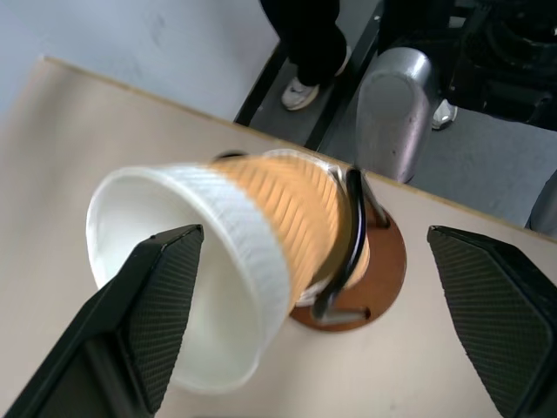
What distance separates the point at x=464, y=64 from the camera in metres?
0.320

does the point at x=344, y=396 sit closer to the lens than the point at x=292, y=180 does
no

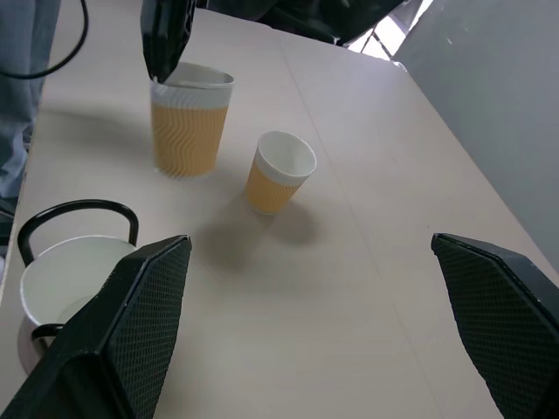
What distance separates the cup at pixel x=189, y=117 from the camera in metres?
0.271

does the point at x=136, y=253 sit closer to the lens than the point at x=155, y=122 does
yes

